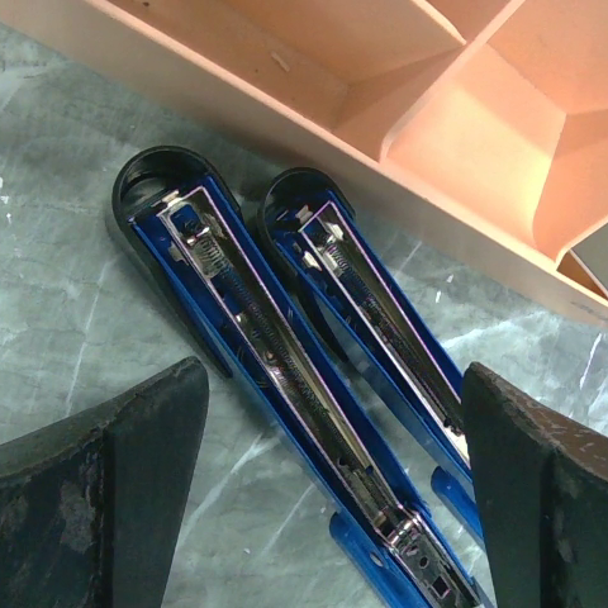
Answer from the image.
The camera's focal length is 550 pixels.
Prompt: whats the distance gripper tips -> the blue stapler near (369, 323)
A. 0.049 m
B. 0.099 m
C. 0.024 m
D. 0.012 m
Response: C.

